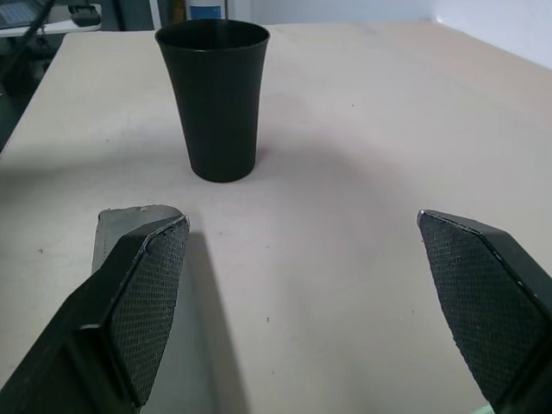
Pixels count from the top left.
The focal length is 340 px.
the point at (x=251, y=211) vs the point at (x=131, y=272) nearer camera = point at (x=131, y=272)
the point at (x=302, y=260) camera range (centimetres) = 24.4
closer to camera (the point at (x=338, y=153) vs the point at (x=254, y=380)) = point at (x=254, y=380)
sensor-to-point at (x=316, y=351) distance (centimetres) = 19.3
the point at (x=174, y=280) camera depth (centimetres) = 9.1
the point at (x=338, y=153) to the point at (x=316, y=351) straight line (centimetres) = 21.1
